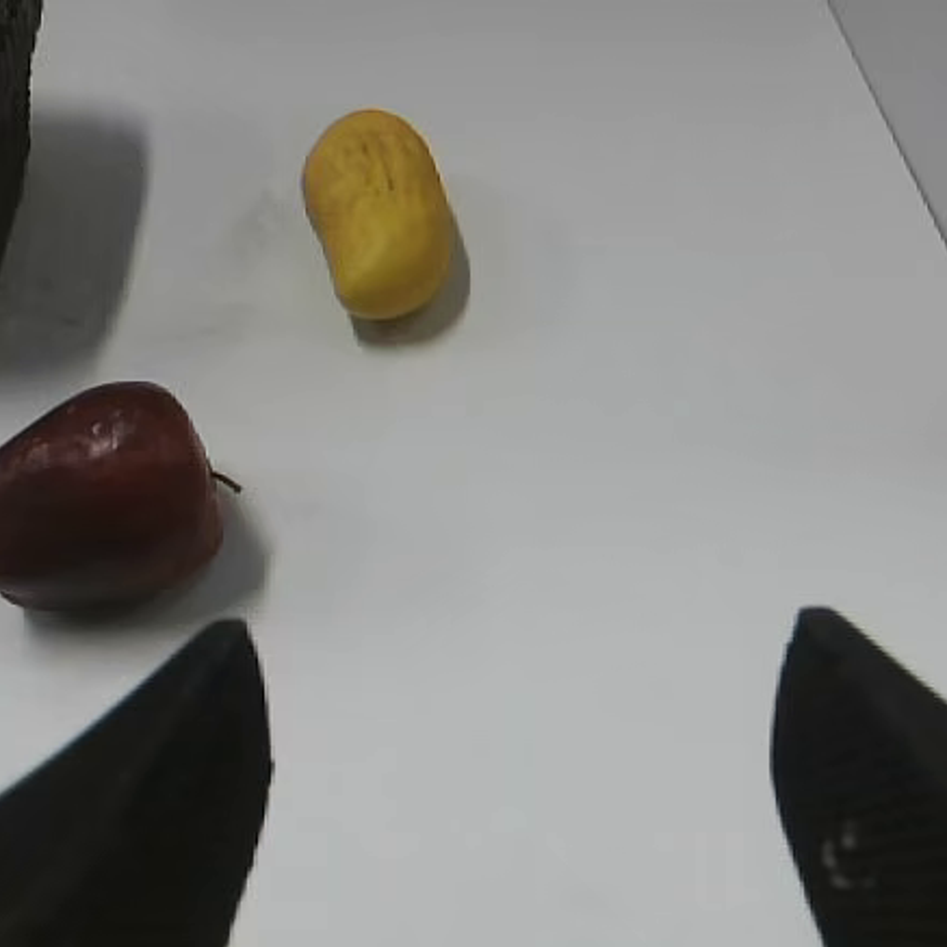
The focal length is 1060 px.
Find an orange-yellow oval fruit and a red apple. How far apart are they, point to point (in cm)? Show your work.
Orange-yellow oval fruit: at (380, 211), depth ≈ 47.0 cm
Red apple: at (92, 497), depth ≈ 35.3 cm
Difference across the image ≈ 14.7 cm
Depth difference = 47.0 - 35.3 = 11.7 cm
Straight-line distance = sqrt(difference across the image^2 + depth difference^2) = sqrt(14.7^2 + 11.7^2) = 18.8 cm
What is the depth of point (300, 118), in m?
0.596
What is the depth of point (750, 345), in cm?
48.8
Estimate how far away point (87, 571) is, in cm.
36.2
